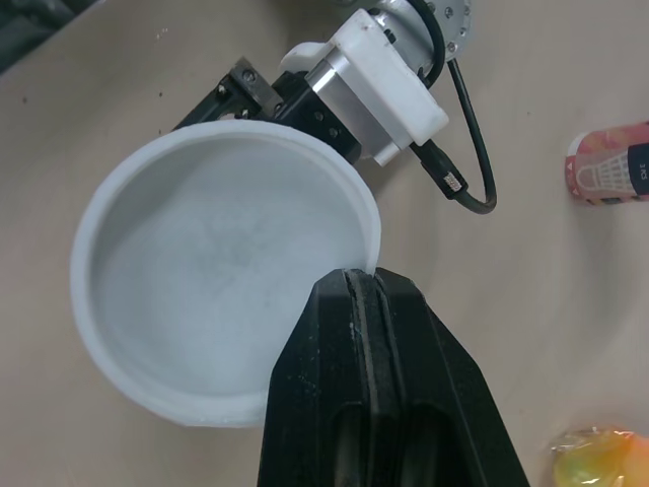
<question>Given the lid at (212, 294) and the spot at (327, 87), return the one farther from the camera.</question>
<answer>spot at (327, 87)</answer>
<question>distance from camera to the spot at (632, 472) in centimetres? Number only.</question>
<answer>32.7</answer>
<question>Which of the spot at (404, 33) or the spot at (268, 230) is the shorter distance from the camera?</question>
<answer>spot at (268, 230)</answer>
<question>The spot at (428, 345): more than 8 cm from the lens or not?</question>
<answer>No.</answer>
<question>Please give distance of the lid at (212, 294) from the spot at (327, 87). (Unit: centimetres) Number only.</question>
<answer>7.7</answer>
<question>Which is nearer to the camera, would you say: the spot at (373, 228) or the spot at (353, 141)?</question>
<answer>spot at (373, 228)</answer>
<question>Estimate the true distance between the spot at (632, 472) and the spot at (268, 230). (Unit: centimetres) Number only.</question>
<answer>39.6</answer>
